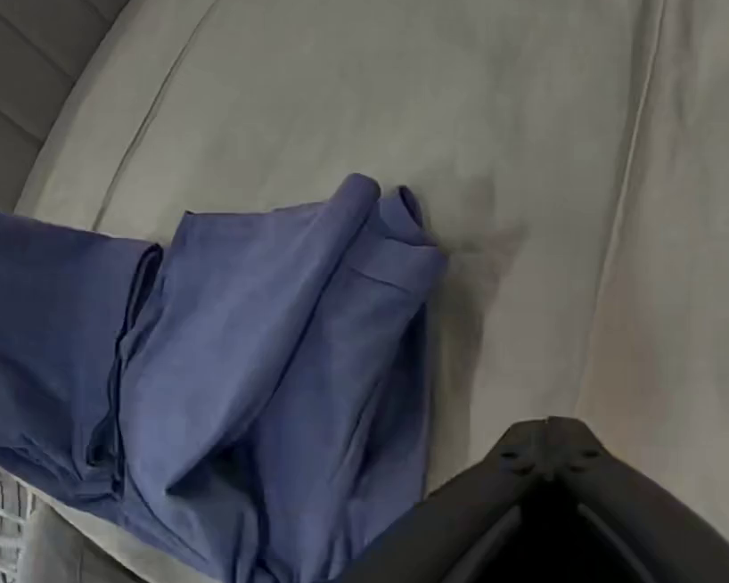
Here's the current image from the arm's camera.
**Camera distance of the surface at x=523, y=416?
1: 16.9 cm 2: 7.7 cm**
1

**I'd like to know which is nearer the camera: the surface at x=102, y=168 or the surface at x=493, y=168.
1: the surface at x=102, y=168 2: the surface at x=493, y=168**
2

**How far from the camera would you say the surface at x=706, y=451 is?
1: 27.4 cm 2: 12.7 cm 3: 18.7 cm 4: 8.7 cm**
2

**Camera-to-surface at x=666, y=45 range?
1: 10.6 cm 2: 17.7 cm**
2

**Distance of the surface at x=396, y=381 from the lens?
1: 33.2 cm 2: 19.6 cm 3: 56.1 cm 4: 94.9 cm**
2

